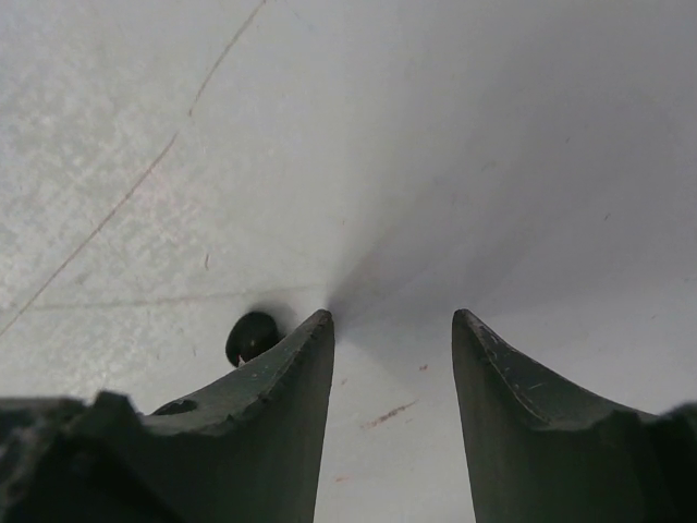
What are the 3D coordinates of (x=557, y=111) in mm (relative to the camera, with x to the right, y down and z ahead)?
(56, -40, 121)

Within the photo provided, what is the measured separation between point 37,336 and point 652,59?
19.9 centimetres

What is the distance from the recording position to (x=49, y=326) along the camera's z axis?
157mm

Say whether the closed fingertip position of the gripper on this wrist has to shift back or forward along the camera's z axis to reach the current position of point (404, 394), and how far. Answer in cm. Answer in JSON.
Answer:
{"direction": "forward", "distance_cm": 2.0}

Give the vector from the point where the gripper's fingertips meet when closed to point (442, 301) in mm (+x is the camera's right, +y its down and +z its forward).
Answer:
(17, -5, 1)

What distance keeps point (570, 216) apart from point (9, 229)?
162 millimetres

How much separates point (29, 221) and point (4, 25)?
0.05 m

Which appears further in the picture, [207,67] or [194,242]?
[194,242]

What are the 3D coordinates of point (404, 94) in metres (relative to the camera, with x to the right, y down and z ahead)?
(0.015, -0.043, 0.120)

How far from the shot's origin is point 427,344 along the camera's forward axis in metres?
0.16

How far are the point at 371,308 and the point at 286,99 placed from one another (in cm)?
6.8

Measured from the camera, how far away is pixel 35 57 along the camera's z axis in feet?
0.39

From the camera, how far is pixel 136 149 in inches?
5.09

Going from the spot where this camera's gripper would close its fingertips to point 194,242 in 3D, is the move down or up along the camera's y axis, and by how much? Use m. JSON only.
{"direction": "up", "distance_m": 0.024}

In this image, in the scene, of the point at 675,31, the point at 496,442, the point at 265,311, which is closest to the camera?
the point at 496,442

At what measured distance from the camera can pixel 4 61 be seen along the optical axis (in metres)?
0.12

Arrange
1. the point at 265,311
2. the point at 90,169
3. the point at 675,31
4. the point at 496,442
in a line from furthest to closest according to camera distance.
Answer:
1. the point at 265,311
2. the point at 90,169
3. the point at 675,31
4. the point at 496,442

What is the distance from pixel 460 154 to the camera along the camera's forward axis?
5.01 inches

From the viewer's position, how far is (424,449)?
18.2cm

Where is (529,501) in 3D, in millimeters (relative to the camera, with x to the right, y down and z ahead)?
(25, 33, 62)

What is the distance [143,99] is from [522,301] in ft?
0.41

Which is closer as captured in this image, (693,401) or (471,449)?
(471,449)

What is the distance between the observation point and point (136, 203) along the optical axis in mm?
136

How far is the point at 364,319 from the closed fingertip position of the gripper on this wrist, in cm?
1.0

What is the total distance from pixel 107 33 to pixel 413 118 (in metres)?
0.08

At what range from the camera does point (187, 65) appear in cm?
11.9

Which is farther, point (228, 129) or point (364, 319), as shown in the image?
point (364, 319)
